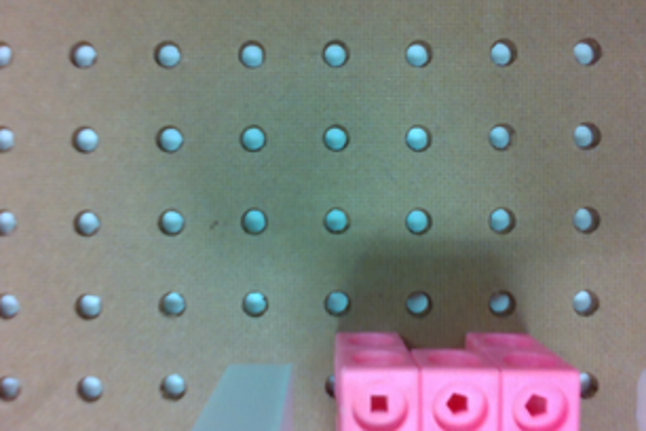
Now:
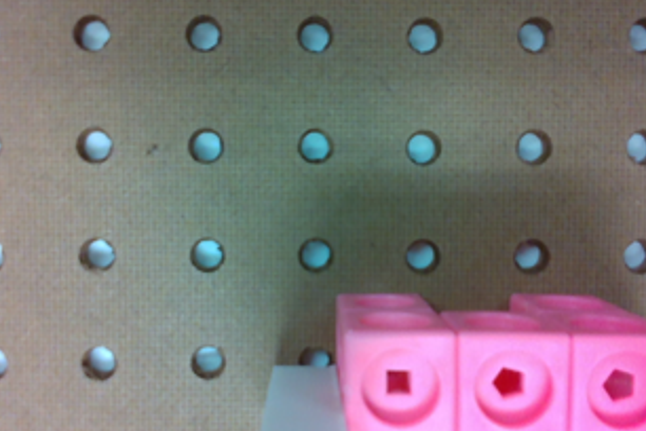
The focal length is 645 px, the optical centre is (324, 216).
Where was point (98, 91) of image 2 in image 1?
[173, 182]
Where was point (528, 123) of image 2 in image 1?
[498, 203]
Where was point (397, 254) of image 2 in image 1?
[399, 302]
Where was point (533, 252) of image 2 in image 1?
[503, 300]
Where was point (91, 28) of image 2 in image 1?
[170, 136]
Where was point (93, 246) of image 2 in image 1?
[169, 297]
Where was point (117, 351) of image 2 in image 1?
[186, 378]
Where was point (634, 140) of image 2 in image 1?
[580, 213]
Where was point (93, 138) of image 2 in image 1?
[170, 216]
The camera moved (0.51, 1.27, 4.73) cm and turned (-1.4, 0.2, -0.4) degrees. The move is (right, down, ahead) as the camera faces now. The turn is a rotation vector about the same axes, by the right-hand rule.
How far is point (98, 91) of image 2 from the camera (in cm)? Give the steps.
Same point in image 1: (173, 182)
Lens distortion: small
Corrected for the turn = (173, 182) rotated by (1.4, -0.2, 0.4) degrees = (171, 165)
Parallax in y = 165 - 91 = 74 px
Pixels from centre = 165 - 216 = -51 px
Depth = (focal length · move down - pixels from centre · move ahead) / parallax = (645 · 1.27 - (-51) · 4.73) / 74 = (819.15 - (-241.23)) / 74 = 1060.38 / 74 = 14.3 cm
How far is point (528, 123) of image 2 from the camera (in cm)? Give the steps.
Same point in image 1: (498, 203)
Lens distortion: small
Corrected for the turn = (498, 203) rotated by (1.4, -0.2, 0.4) degrees = (496, 188)
Parallax in y = 188 - 123 = 65 px
Pixels from centre = 188 - 216 = -28 px
Depth = (focal length · move down - pixels from centre · move ahead) / parallax = (645 · 1.27 - (-28) · 4.73) / 65 = (819.15 - (-132.44)) / 65 = 951.59 / 65 = 14.6 cm
